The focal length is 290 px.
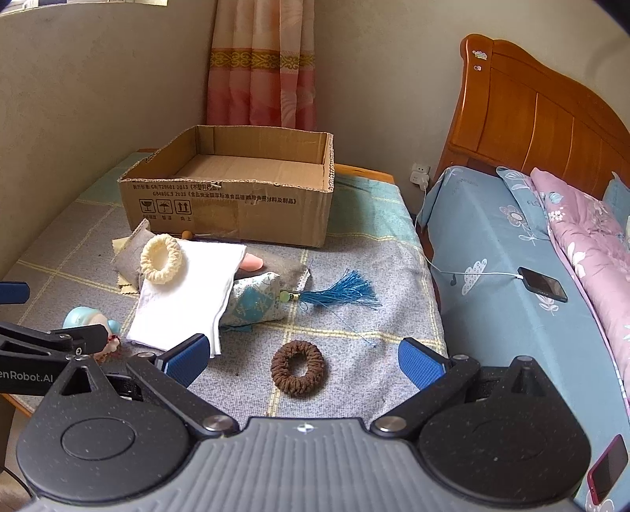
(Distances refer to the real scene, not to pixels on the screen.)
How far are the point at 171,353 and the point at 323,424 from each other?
0.07 meters

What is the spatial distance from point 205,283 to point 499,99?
125.1cm

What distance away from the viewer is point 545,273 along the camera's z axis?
0.56 m

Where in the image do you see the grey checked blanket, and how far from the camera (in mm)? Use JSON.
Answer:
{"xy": [354, 252], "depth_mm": 341}

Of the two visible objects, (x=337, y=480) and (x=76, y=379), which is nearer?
(x=337, y=480)

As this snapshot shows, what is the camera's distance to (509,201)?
846 mm

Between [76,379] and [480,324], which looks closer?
[76,379]

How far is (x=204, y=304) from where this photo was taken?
22.9cm

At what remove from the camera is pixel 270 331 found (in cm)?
25.5

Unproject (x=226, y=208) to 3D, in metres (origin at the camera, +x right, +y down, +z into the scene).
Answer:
(-0.086, -0.066, 0.303)

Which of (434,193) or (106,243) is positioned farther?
(434,193)

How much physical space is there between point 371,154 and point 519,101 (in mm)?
746

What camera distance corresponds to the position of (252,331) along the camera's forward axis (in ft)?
0.82

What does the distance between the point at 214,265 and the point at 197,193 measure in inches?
3.69

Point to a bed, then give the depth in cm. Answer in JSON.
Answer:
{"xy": [492, 236], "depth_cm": 66.7}

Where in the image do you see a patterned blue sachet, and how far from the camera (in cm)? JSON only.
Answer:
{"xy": [256, 303], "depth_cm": 24.2}

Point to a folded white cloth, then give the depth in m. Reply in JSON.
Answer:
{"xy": [185, 292], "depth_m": 0.245}

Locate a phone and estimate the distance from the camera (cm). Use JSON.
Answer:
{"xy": [543, 290], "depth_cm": 50.5}

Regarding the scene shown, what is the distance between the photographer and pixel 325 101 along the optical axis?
1.11 m

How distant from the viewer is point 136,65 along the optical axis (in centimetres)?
43.3

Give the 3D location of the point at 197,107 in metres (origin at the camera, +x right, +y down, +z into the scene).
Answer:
(-0.340, -0.507, 0.769)

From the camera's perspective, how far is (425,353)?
11.7 centimetres

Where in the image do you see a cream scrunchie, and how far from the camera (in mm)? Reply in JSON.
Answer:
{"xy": [162, 258], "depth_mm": 250}
